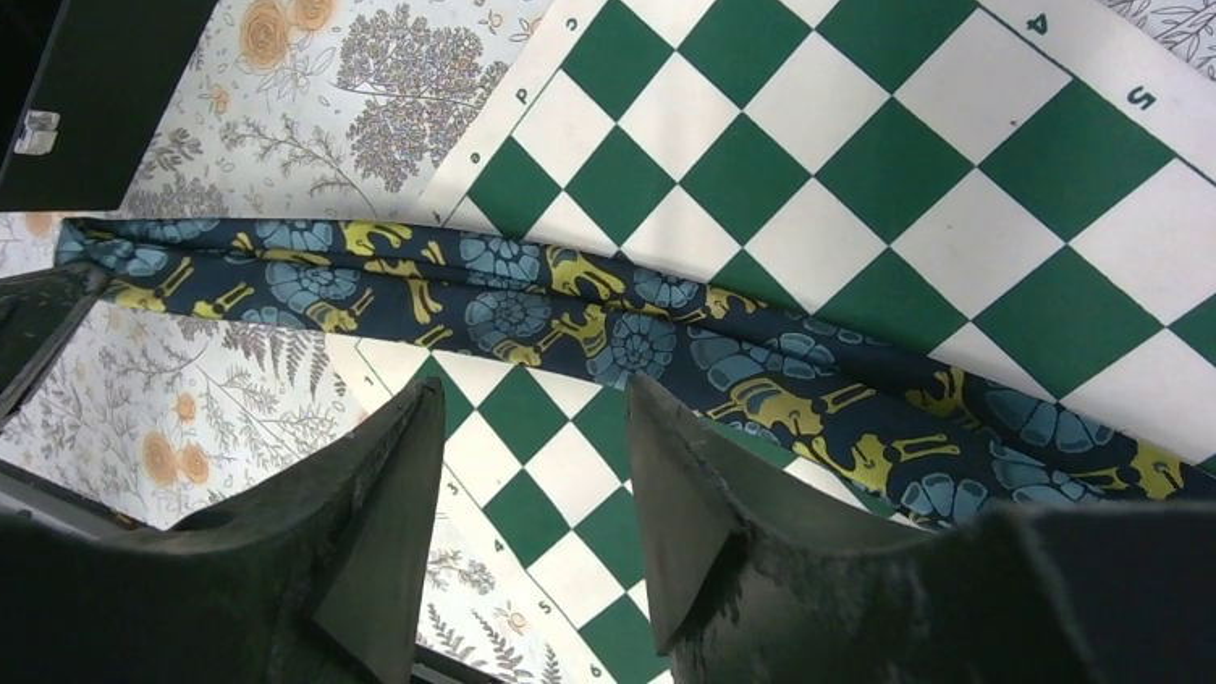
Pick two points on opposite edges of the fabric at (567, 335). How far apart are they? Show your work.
Real span ≈ 43.5 cm
Edge pixels: (142, 220), (1162, 497)
Apparent span = √((1162 - 142)² + (497 - 220)²) = 1057 px
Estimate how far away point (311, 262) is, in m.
0.35
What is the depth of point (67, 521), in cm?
54.6
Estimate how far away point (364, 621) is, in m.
0.08
